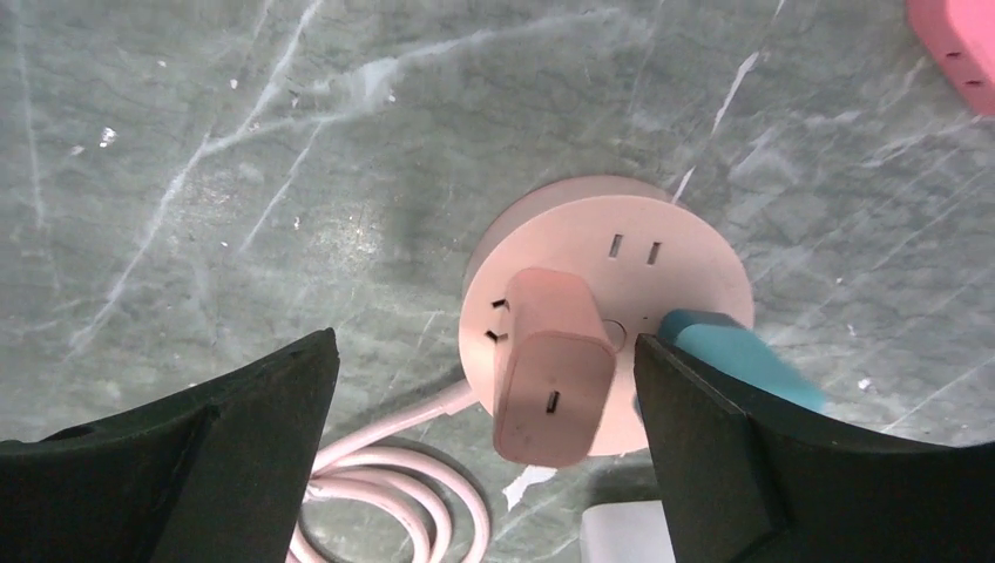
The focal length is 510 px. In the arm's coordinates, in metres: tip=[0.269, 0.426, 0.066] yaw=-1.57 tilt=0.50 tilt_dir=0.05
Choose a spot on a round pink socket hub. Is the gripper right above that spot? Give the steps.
Round pink socket hub: at (595, 228)
Where the gripper would land: (491, 312)
Error right in the picture ≈ 0.033 m
Error up in the picture ≈ 0.029 m
Picture right, in the arm's axes = (cos(yaw), sin(yaw)) = (cos(-1.57), sin(-1.57)) = (0.001, -1.000)
Picture up, in the arm's axes = (-sin(yaw), cos(yaw)) = (1.000, 0.001)
Move = error right * picture right + error up * picture up = 0.033 * (0.001, -1.000) + 0.029 * (1.000, 0.001) = (0.029, -0.033) m
New position = tip + move = (0.269, 0.426) + (0.029, -0.033) = (0.298, 0.393) m
Distance to move = sqrt(0.029^2 + (-0.033)^2) = 0.044 m
Lined up (within 0.02 m)? 0.044 >= 0.02, so no
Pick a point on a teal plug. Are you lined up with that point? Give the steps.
Teal plug: at (703, 333)
Where the gripper would land: (491, 312)
Error right in the picture ≈ 0.062 m
Error up in the picture ≈ 0.003 m
Picture right, in the arm's axes = (cos(yaw), sin(yaw)) = (cos(-1.57), sin(-1.57)) = (0.001, -1.000)
Picture up, in the arm's axes = (-sin(yaw), cos(yaw)) = (1.000, 0.001)
Move = error right * picture right + error up * picture up = 0.062 * (0.001, -1.000) + 0.003 * (1.000, 0.001) = (0.003, -0.062) m
New position = tip + move = (0.269, 0.426) + (0.003, -0.062) = (0.272, 0.364) m
Distance to move = sqrt(0.003^2 + (-0.062)^2) = 0.062 m
Lined up (within 0.02 m)? 0.062 >= 0.02, so no
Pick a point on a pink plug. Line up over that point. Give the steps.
Pink plug: at (952, 29)
Where the gripper would land: (491, 312)
Error right in the picture ≈ 0.138 m
Error up in the picture ≈ 0.085 m
Picture right, in the arm's axes = (cos(yaw), sin(yaw)) = (cos(-1.57), sin(-1.57)) = (0.001, -1.000)
Picture up, in the arm's axes = (-sin(yaw), cos(yaw)) = (1.000, 0.001)
Move = error right * picture right + error up * picture up = 0.138 * (0.001, -1.000) + 0.085 * (1.000, 0.001) = (0.085, -0.138) m
New position = tip + move = (0.269, 0.426) + (0.085, -0.138) = (0.354, 0.288) m
Distance to move = sqrt(0.085^2 + (-0.138)^2) = 0.162 m
Already lined up (within 0.02 m)? 0.162 >= 0.02, so no
